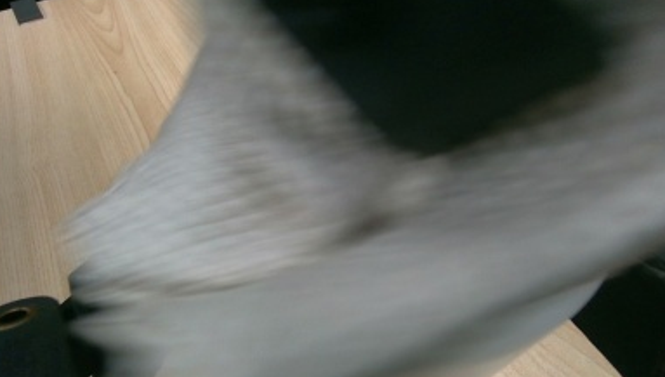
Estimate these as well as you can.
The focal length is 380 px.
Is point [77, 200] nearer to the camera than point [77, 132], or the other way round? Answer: Point [77, 200].
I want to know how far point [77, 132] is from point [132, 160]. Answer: 5.3 cm.
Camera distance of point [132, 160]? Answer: 23.3 cm.
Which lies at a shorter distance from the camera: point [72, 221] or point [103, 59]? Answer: Point [72, 221].
